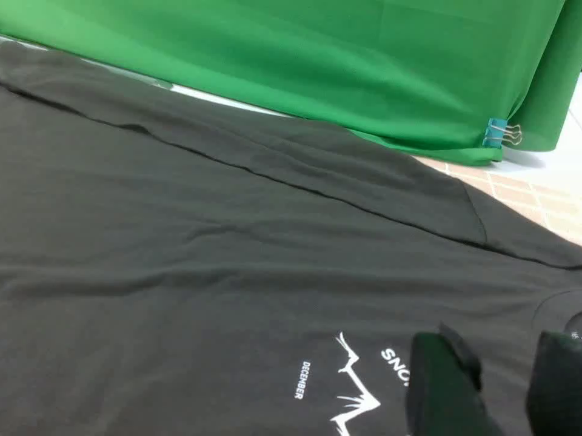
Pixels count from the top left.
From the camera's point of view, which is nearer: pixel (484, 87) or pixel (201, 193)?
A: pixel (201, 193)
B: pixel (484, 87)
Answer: A: pixel (201, 193)
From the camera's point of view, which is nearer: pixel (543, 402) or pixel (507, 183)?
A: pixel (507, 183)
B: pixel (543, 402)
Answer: B: pixel (543, 402)
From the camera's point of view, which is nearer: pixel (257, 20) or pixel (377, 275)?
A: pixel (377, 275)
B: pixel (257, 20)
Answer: A: pixel (377, 275)
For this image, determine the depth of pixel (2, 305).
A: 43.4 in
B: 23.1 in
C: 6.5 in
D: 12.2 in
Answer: D: 12.2 in
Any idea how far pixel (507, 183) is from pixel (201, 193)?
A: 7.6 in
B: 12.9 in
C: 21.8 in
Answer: B: 12.9 in
